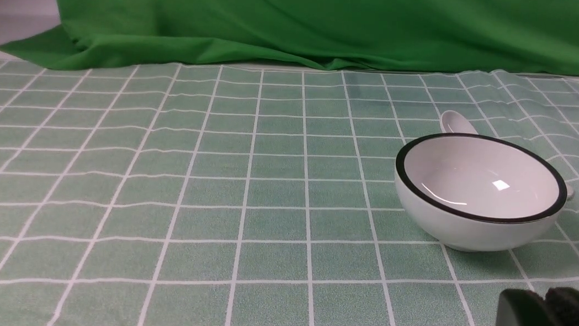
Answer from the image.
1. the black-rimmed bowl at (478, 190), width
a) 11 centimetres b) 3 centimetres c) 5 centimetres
a)
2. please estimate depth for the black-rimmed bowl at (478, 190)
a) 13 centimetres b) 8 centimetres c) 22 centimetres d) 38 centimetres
d)
